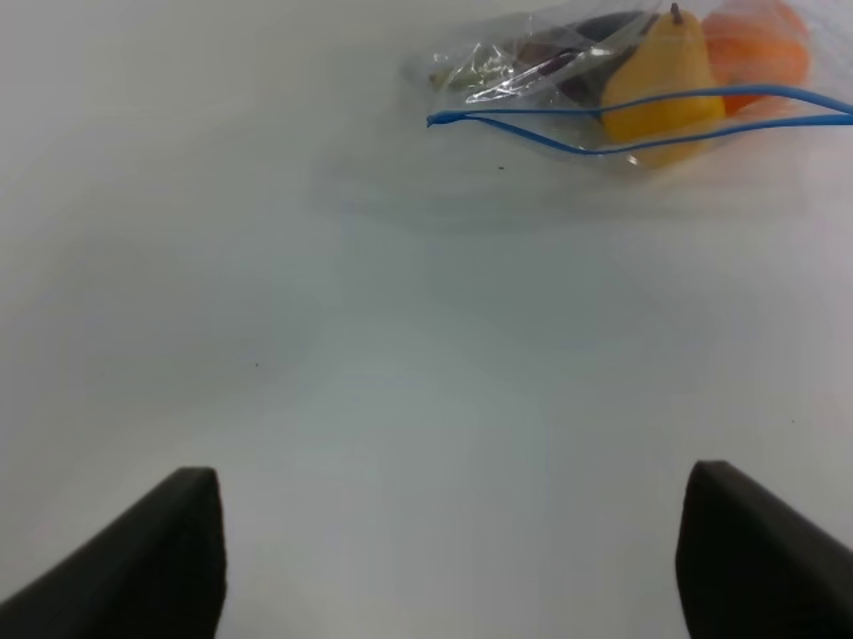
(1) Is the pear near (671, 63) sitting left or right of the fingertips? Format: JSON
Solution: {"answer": "right"}
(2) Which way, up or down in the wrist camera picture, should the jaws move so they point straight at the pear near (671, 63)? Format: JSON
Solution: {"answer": "up"}
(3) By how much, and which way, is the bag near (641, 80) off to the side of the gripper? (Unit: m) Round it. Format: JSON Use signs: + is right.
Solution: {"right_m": 0.12}
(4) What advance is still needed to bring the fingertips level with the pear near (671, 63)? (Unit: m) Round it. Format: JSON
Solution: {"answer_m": 0.38}
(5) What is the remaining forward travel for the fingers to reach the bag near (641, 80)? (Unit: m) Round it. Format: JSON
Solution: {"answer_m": 0.39}
